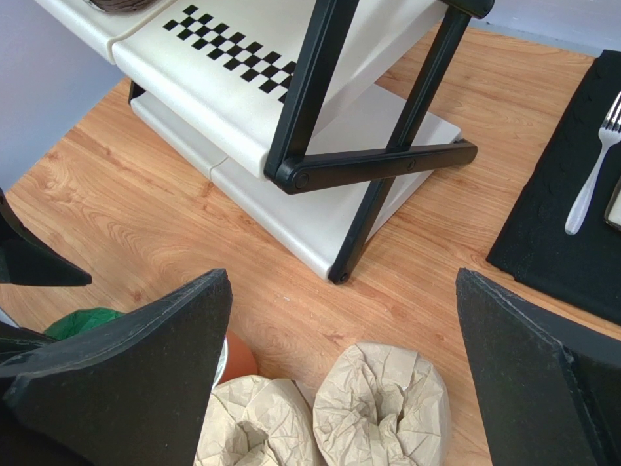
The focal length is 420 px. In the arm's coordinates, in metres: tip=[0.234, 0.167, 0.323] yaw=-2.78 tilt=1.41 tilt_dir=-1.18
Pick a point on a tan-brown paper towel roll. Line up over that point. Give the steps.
Tan-brown paper towel roll: pixel (382, 411)
Spot straight below the gripper: (390, 380)
Offset right in the image ≈ -0.009 m
Offset up in the image ≈ -0.018 m
Image right, in the arm's axes = (cos(yaw), sin(yaw)) = (cos(-2.78), sin(-2.78)) = (-0.935, -0.354)
Image up, in the arm's axes = (-sin(yaw), cos(yaw)) = (0.354, -0.935)
Move = offset right × image right + offset up × image up = -0.009 × (-0.935, -0.354) + (-0.018) × (0.354, -0.935) = (0.002, 0.020) m
Goal = tip + move = (0.234, 0.167) + (0.002, 0.020) = (0.236, 0.187) m
Distance to move = √(0.002² + 0.020²) = 0.02010 m
Lined up before moving (within 0.02 m)? 0.02010 ≥ 0.02, so no
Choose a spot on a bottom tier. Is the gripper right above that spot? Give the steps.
Bottom tier: pixel (306, 219)
Spot straight below the gripper: (390, 380)
Offset right in the image ≈ -0.096 m
Offset up in the image ≈ 0.203 m
Image right, in the arm's axes = (cos(yaw), sin(yaw)) = (cos(-2.78), sin(-2.78)) = (-0.935, -0.354)
Image up, in the arm's axes = (-sin(yaw), cos(yaw)) = (0.354, -0.935)
Move = offset right × image right + offset up × image up = -0.096 × (-0.935, -0.354) + 0.203 × (0.354, -0.935) = (0.162, -0.156) m
Goal = tip + move = (0.234, 0.167) + (0.162, -0.156) = (0.396, 0.011) m
Distance to move = √(0.162² + (-0.156)²) = 0.225 m
Lined up (within 0.02 m)? 0.225 ≥ 0.02, so no
